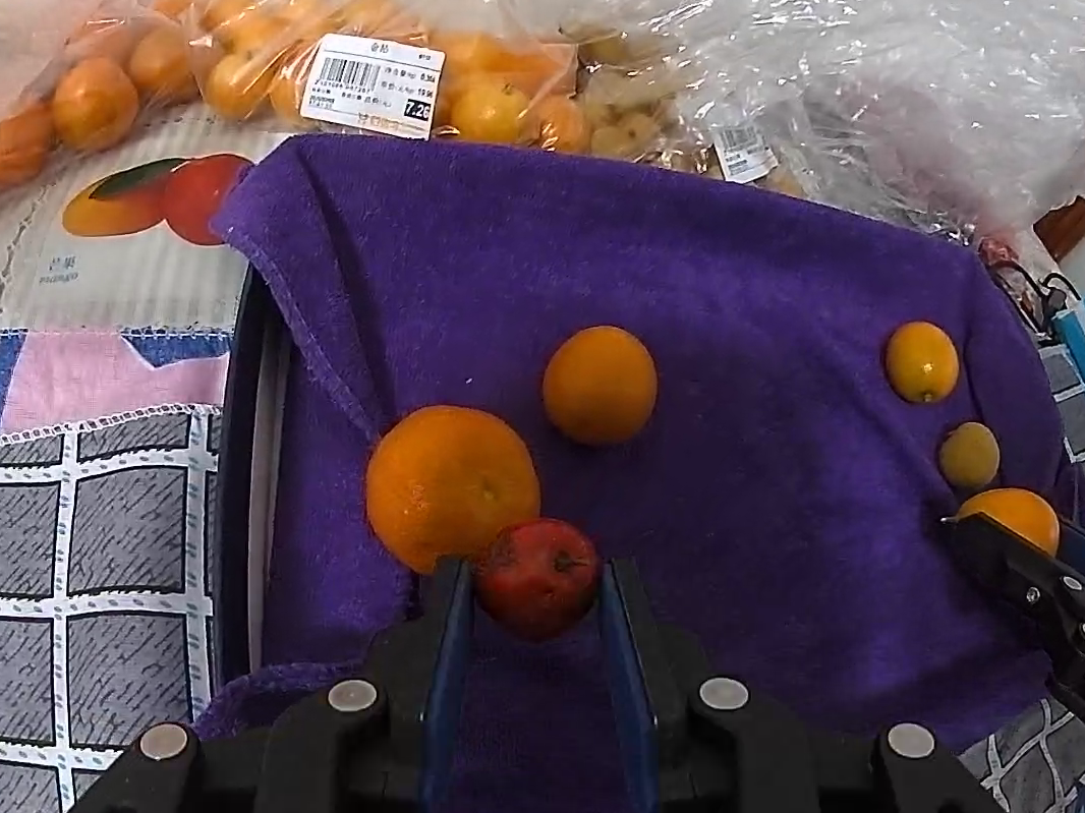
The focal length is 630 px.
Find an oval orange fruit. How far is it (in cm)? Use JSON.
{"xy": [451, 475], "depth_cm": 13.2}
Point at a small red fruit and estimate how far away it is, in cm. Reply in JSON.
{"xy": [535, 576], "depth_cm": 11.2}
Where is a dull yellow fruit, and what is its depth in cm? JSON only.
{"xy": [920, 356], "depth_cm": 21.8}
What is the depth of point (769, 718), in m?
0.07
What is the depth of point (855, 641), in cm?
17.3
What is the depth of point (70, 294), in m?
0.16
